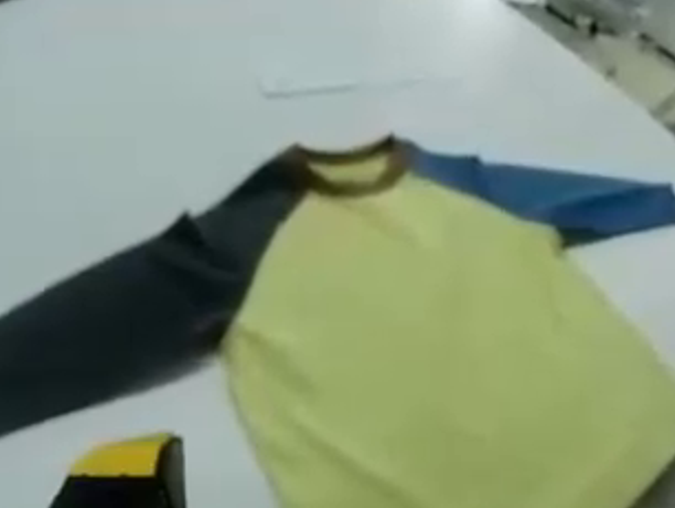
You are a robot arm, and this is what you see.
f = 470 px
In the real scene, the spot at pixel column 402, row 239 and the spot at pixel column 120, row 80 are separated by 45 cm, point to point.
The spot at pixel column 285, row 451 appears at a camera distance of 30 cm.
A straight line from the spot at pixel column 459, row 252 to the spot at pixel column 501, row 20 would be 79 cm long.
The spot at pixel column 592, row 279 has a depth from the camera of 44 cm.
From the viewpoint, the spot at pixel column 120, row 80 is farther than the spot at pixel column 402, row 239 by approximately 13 cm.
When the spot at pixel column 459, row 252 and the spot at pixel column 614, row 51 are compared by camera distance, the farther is the spot at pixel column 614, row 51.
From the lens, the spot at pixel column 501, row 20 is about 95 cm away.
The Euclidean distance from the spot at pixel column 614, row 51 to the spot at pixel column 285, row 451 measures 434 cm.
